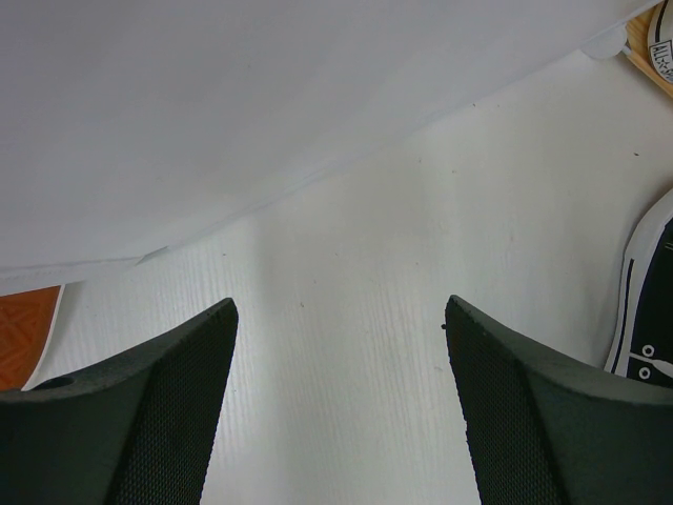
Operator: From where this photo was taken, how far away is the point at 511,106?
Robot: Looks like 337 mm.
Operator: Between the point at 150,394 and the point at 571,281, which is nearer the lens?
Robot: The point at 150,394 is closer to the camera.
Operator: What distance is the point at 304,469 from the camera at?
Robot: 312 mm or so.
